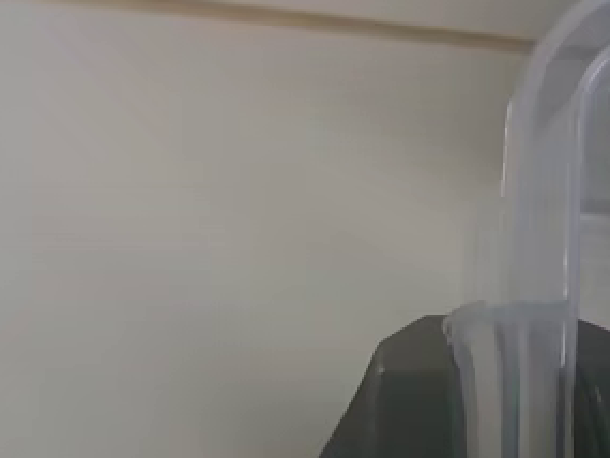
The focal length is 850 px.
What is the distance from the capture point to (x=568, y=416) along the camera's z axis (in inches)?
2.93

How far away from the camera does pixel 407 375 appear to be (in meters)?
0.07

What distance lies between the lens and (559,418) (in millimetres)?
77

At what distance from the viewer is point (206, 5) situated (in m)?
0.25

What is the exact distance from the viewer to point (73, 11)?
0.24 meters

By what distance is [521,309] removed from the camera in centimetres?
8.4

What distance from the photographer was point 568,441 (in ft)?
0.24

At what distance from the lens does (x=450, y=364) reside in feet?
0.25

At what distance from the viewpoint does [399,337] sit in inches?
3.19
